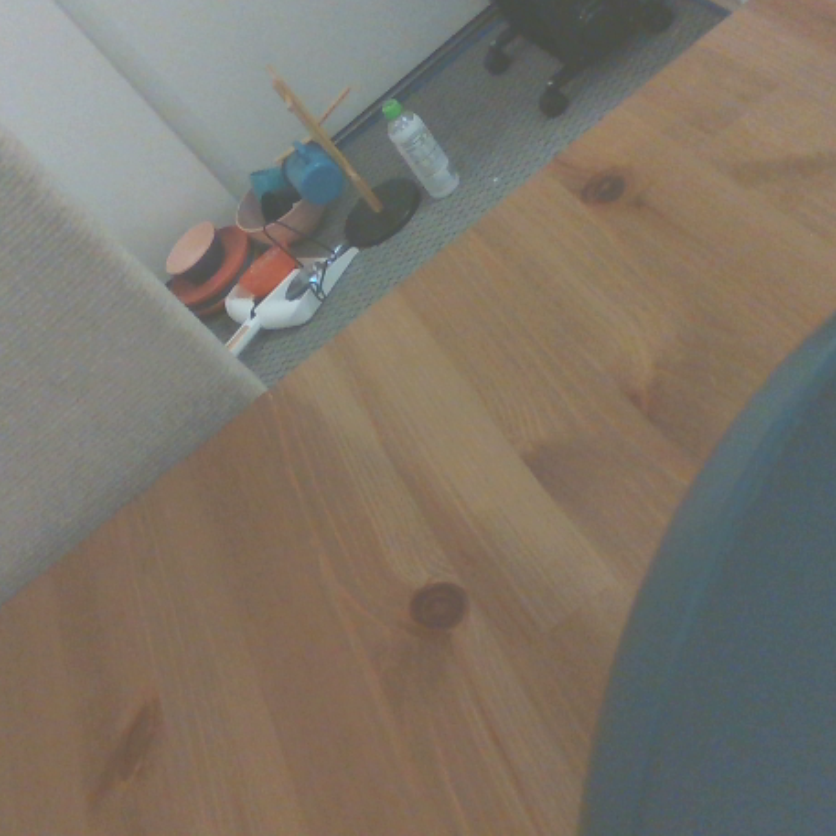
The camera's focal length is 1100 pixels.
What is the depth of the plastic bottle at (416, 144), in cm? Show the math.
Real span: about 22.2 cm
Edges: (386, 101), (450, 193)
Span in pixels = sqrt((450 - 386)^2 + (193 - 101)^2) = 112 px
Distance = focal length * real span / span in pixels = 1100 * 22.2 / 112 = 218.0 cm
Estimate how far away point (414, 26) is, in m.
2.571
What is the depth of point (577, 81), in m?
2.225
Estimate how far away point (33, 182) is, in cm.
52.0
